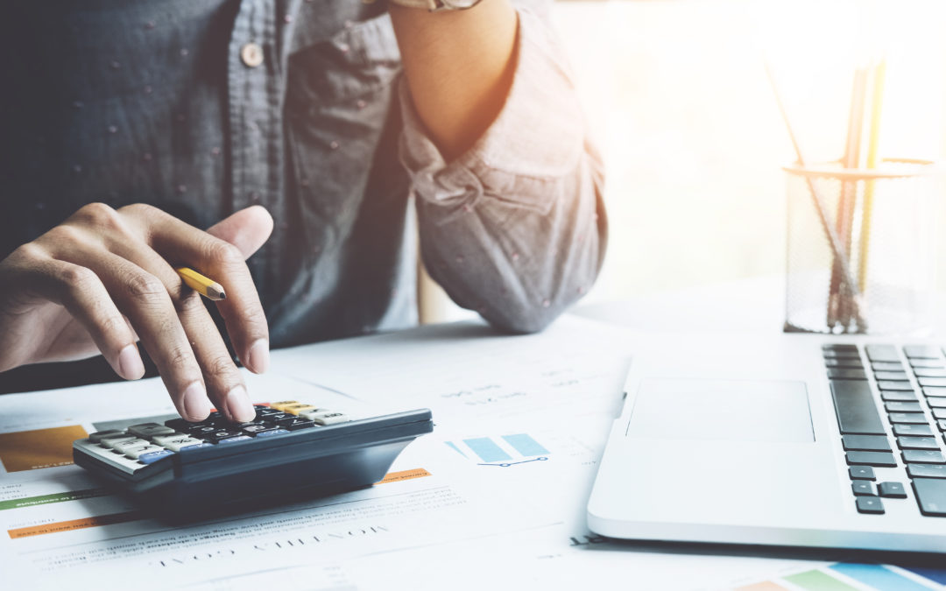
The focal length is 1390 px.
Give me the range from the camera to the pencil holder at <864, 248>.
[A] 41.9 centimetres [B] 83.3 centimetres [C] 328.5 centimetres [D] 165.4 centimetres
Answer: B
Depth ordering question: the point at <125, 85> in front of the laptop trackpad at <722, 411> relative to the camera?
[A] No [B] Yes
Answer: A
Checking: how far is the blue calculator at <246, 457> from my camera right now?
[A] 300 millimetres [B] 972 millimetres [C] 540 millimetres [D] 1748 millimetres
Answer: C
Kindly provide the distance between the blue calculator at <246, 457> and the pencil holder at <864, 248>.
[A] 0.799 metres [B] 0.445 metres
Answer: B
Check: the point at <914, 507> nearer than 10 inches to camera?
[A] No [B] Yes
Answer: A
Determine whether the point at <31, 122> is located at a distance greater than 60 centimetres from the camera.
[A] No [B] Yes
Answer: B
